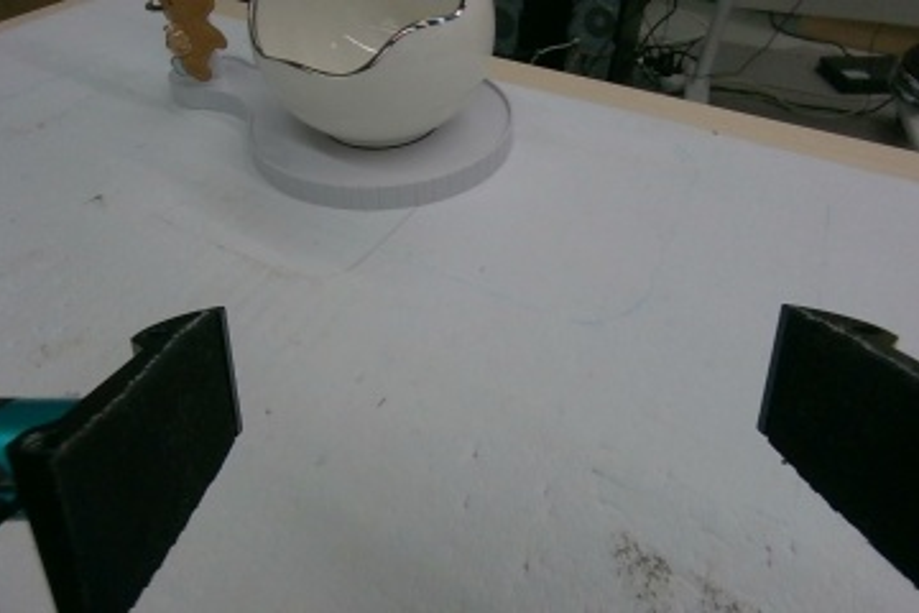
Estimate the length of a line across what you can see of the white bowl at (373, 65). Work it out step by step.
True size ~ 11.6 cm
Edge pixels: (264, 74), (483, 74)
Apparent size = 483 - 264 = 219 px
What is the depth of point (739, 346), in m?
0.24
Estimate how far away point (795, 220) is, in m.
0.30
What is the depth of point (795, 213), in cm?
30.0
